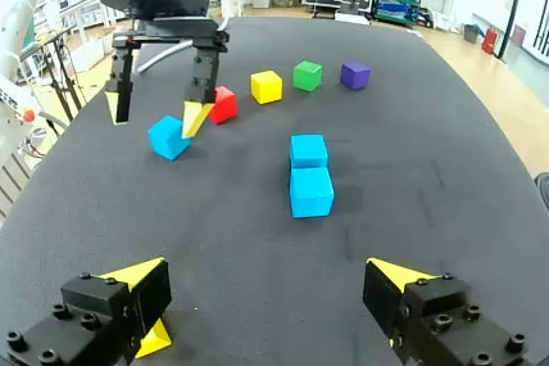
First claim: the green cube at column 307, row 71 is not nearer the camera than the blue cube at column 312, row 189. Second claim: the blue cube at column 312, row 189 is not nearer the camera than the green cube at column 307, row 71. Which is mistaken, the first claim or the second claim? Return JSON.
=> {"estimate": "the second claim"}
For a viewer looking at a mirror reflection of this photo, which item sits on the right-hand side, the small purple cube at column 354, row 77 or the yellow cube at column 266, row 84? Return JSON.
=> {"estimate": "the yellow cube"}
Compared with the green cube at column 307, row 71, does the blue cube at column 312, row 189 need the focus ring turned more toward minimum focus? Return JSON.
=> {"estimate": "yes"}
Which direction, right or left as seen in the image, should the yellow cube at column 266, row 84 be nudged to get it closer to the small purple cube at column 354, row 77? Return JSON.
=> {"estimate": "right"}
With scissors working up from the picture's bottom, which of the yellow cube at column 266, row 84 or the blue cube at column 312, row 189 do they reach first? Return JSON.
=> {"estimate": "the blue cube"}
